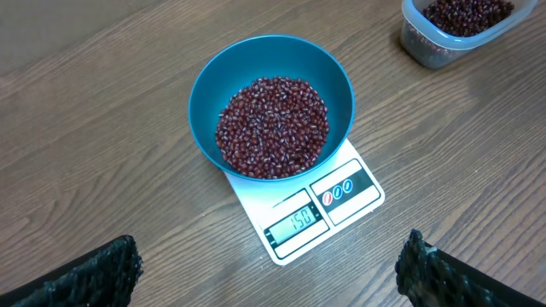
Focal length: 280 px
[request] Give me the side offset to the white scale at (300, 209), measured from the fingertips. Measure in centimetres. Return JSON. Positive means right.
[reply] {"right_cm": 3.1}
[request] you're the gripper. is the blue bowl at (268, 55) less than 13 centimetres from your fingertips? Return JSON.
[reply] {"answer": false}
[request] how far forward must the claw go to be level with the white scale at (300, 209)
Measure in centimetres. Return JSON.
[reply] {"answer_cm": 19.0}
